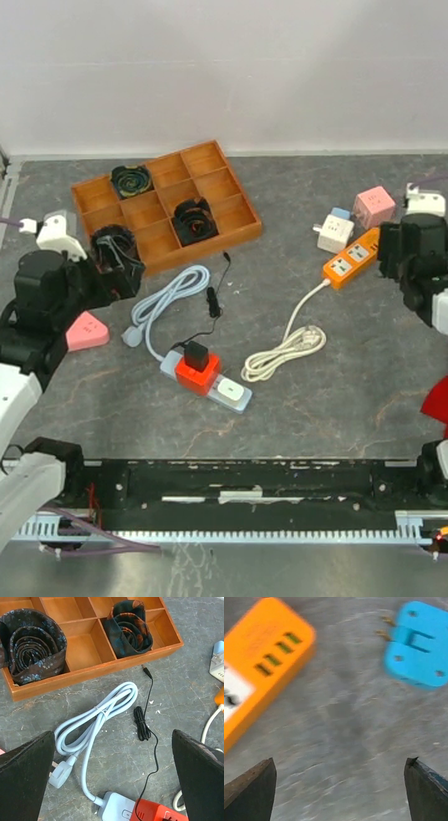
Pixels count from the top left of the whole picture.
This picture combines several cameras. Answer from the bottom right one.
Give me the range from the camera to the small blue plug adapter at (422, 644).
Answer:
Around 24.8 cm.
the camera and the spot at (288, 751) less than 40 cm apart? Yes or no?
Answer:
Yes.
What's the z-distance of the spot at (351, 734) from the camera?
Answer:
Around 24.8 cm.
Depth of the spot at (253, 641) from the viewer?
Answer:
Around 22.1 cm.
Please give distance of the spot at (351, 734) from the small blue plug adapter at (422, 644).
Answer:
Around 9.3 cm.
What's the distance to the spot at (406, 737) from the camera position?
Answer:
Around 25.2 cm.
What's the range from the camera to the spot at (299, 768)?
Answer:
Around 24.0 cm.
